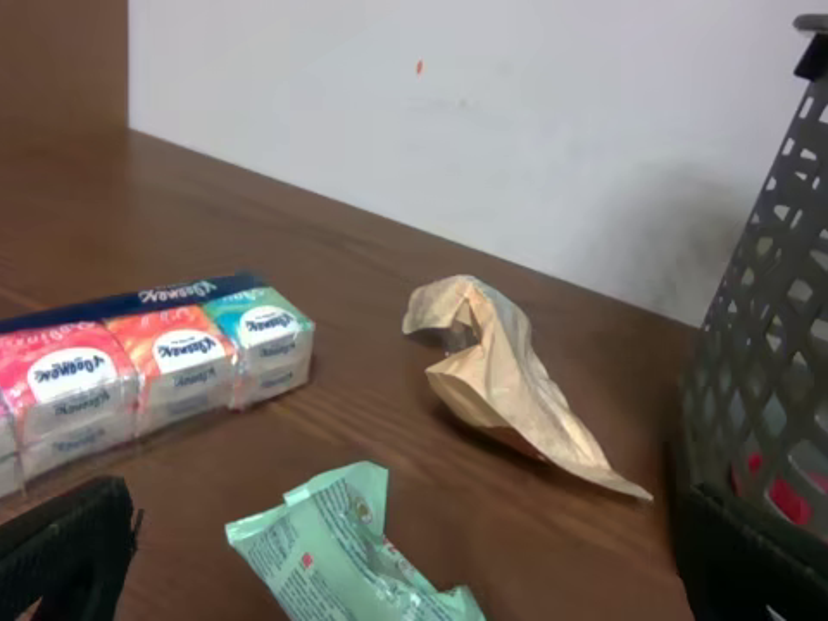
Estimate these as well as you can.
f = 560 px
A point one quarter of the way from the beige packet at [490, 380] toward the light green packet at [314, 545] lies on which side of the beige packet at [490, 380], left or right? left
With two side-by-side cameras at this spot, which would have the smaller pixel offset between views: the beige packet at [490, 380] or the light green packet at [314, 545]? the beige packet
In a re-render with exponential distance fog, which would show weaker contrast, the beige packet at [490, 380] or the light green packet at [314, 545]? the beige packet
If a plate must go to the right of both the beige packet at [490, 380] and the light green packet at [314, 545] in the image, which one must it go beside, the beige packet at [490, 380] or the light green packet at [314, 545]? the beige packet
